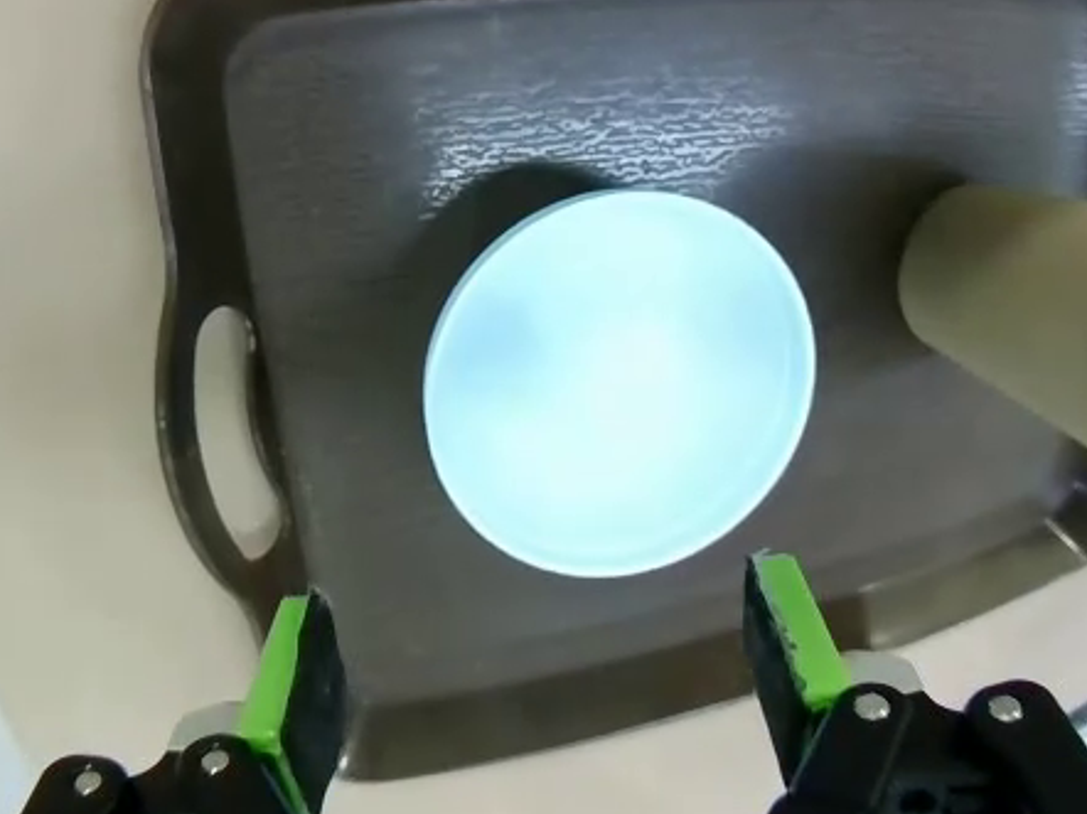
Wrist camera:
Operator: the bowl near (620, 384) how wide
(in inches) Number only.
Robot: 4.8
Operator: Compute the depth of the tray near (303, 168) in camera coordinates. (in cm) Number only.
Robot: 26.2
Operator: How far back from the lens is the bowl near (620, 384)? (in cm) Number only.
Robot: 27.9
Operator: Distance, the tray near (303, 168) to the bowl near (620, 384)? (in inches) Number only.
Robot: 4.7
